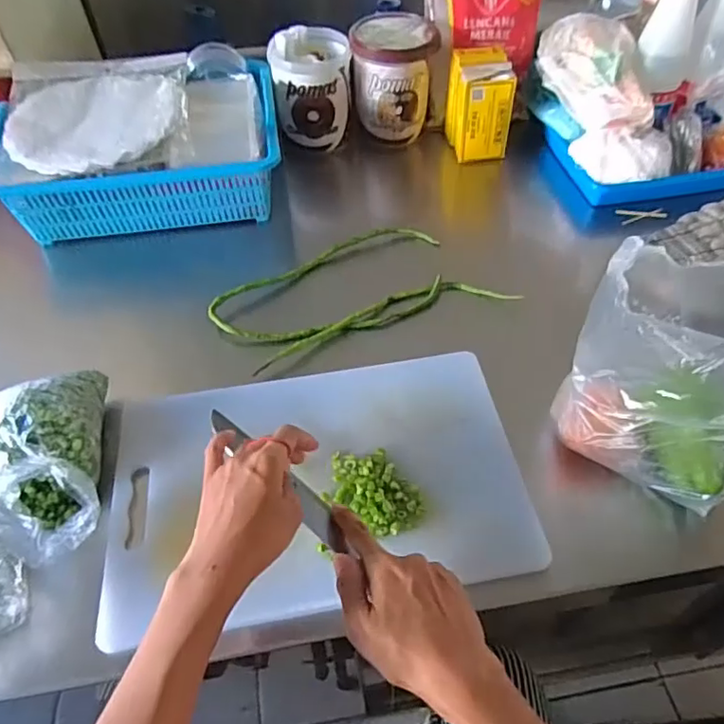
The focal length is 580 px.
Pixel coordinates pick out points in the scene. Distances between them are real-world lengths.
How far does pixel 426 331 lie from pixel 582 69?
40.4 cm

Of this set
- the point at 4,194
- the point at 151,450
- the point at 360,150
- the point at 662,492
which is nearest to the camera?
the point at 662,492

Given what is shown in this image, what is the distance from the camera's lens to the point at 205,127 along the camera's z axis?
70.6 cm

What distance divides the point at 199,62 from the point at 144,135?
20.4 centimetres

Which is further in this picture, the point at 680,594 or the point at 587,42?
the point at 680,594

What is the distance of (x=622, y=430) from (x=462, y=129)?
51.4 centimetres

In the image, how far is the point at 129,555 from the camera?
47.9 cm

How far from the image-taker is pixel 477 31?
0.84 meters

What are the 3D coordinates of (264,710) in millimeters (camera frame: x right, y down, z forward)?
(-186, 668, 1106)

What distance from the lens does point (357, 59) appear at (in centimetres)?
80.4

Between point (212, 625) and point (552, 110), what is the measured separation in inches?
30.13

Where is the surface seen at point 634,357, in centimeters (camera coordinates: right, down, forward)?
(19.6, -0.3, 40.9)

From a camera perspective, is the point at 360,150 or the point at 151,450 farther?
the point at 360,150

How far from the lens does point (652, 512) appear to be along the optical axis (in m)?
0.50

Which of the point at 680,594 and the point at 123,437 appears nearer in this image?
the point at 123,437

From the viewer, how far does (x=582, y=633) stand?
3.531 feet

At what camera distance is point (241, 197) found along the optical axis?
72.6 centimetres

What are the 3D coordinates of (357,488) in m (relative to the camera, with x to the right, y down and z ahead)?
(-0.003, 0.107, 0.489)

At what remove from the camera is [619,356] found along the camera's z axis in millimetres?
422

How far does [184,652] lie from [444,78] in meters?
0.82

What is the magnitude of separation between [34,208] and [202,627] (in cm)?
56.5

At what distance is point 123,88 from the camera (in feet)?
2.57

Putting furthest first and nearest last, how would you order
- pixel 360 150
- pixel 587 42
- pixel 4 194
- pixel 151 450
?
pixel 360 150
pixel 587 42
pixel 4 194
pixel 151 450
